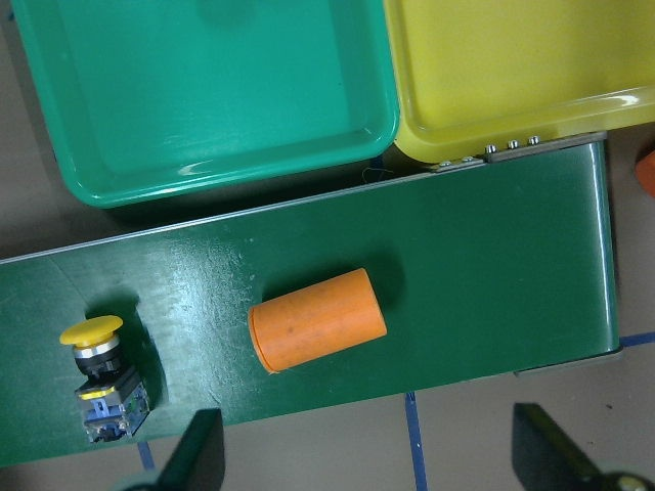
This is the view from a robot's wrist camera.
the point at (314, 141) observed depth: 36.0 cm
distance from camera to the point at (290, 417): 42.6 cm
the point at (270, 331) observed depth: 29.3 cm
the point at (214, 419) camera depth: 13.7 cm
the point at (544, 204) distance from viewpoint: 31.3 cm
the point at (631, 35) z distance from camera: 35.2 cm
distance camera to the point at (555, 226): 31.6 cm
